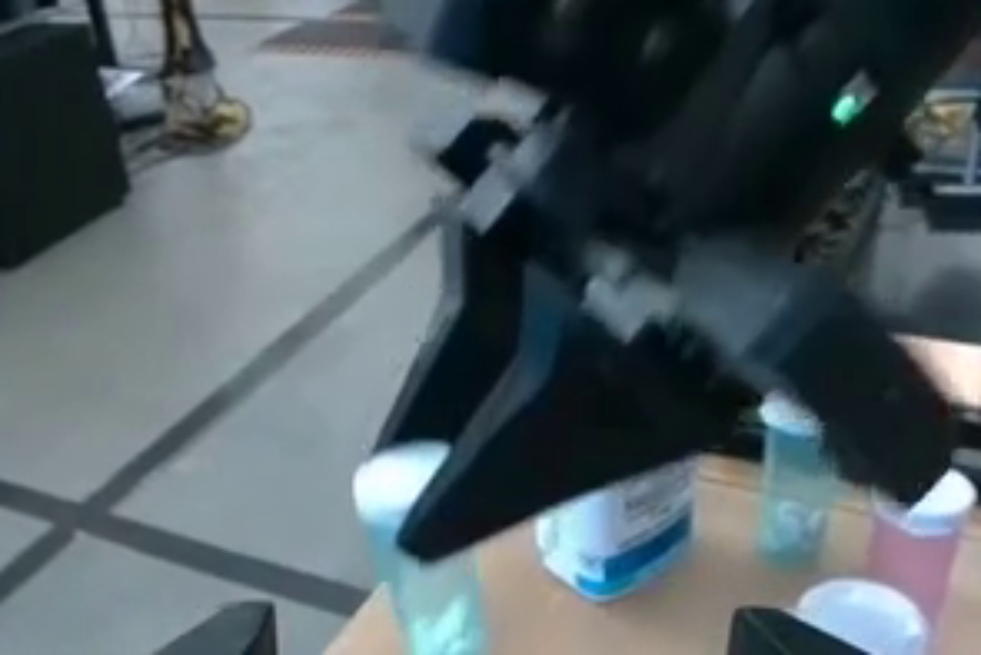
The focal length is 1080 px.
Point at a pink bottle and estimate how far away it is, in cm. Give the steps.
Location: (932, 543)
Opposite edges: (875, 525), (954, 550)
Size in the image = √((954 − 875)² + (550 − 525)²) = 83 px
Physical size ≈ 2.3 cm
Depth = focal length × physical size ÷ size in the image = 1080 × 2.3 ÷ 83 = 29.9 cm
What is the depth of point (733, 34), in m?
0.239
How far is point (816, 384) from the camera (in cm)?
21.5
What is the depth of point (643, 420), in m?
0.265
